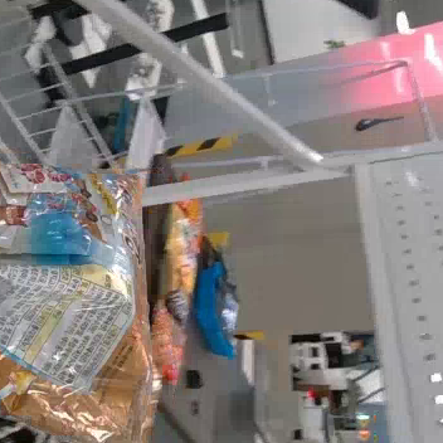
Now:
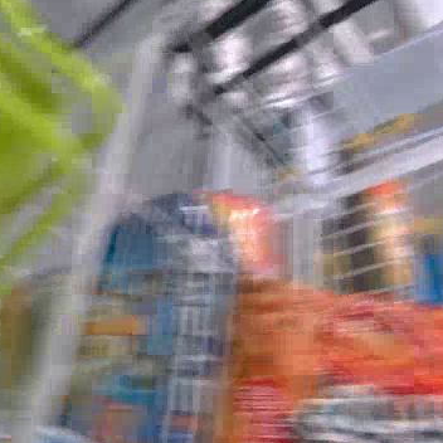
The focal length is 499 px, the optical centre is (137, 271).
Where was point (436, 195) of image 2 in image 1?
[236, 215]
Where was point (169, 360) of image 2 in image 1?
out of view
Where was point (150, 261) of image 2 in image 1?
out of view
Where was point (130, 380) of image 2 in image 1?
out of view
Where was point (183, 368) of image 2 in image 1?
out of view
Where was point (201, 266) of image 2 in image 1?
out of view
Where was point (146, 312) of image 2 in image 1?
out of view
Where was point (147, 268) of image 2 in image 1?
out of view
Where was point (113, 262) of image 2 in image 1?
out of view
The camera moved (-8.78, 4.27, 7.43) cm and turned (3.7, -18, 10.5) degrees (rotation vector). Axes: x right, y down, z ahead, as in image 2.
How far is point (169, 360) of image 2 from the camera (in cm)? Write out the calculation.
Match in image 1: out of view, so can't triangulate
Depth by eye ≈ 41.0 cm
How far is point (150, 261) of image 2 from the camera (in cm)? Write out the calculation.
Match in image 1: out of view, so can't triangulate
Depth by eye ≈ 46.4 cm
